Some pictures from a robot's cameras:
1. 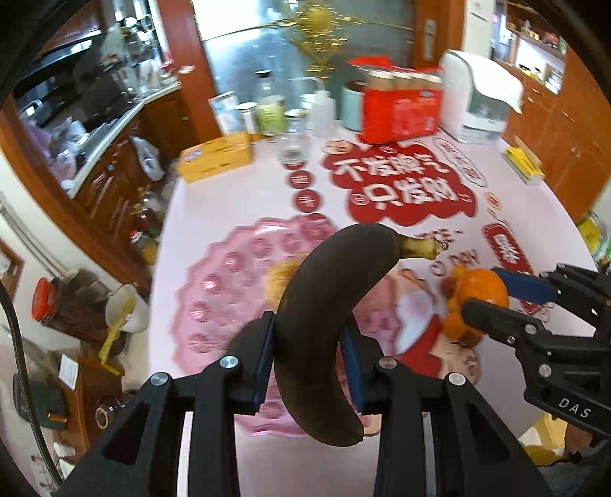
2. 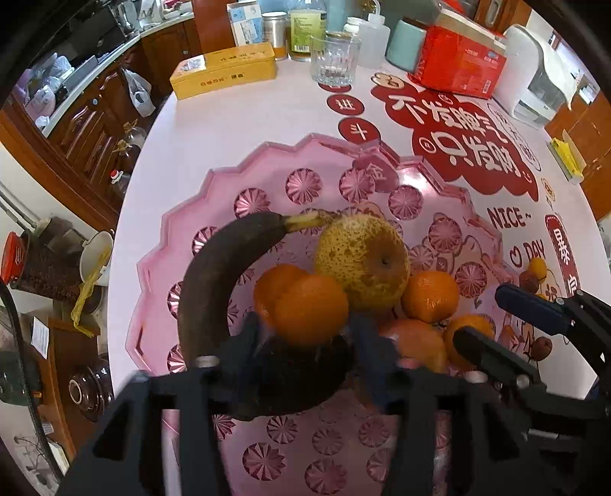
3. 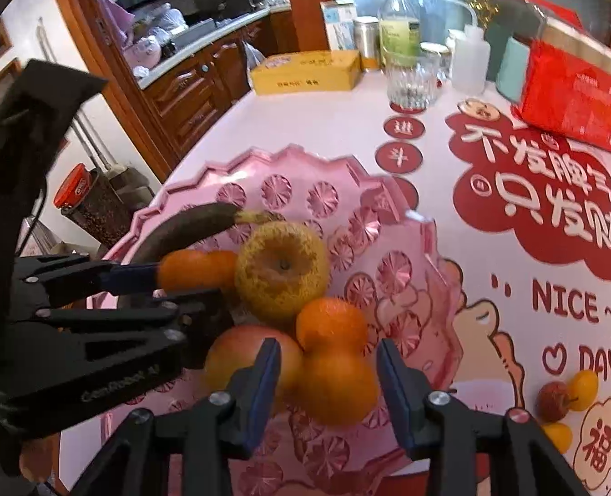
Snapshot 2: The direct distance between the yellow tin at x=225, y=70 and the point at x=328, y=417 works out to 0.473 m.
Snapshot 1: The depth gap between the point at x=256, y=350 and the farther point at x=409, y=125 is 0.415 m.
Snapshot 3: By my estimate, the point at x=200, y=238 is 0.217 m from the camera.
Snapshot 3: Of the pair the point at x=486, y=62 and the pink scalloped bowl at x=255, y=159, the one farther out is the point at x=486, y=62.
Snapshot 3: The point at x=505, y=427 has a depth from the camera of 0.053 m.
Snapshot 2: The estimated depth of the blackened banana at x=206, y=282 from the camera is 0.125 m.
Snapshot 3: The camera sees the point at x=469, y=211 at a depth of 0.240 m.
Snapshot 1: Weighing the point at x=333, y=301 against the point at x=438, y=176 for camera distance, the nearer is the point at x=333, y=301.
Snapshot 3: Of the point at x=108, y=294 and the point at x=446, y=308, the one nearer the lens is the point at x=446, y=308.
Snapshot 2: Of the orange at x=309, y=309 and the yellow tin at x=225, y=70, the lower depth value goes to the orange.
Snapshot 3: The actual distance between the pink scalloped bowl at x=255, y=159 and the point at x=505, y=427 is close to 0.247 m.
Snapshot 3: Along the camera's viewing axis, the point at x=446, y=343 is 0.121 m out.
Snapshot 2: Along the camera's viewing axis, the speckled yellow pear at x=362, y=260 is 0.135 m out.
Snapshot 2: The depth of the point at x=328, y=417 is 0.147 m.
